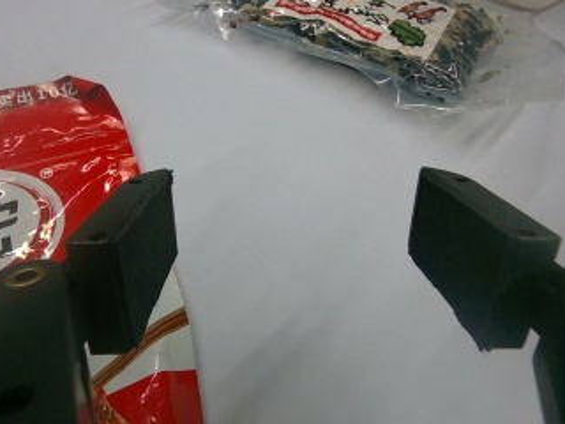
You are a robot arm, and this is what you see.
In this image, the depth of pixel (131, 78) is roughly 22.6 cm.
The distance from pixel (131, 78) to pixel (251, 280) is 15.0 cm.
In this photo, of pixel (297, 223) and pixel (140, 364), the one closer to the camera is pixel (140, 364).
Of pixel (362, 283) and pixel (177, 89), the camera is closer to pixel (362, 283).
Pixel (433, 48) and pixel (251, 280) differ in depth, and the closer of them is pixel (251, 280).
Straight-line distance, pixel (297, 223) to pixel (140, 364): 8.7 cm.
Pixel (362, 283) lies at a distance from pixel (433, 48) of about 17.7 cm.
